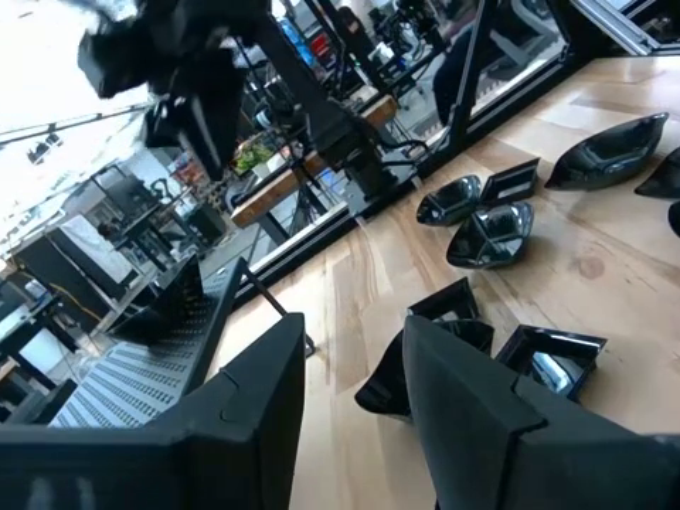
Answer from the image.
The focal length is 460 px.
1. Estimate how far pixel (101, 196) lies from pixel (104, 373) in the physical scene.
I get 428.4 centimetres.
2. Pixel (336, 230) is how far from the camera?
About 78.9 centimetres from the camera.
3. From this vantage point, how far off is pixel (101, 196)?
Roughly 418.1 centimetres from the viewpoint.
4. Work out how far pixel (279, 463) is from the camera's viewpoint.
Depth: 7.1 centimetres.
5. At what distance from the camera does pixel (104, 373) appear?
The camera is 44.7 centimetres from pixel (104, 373).
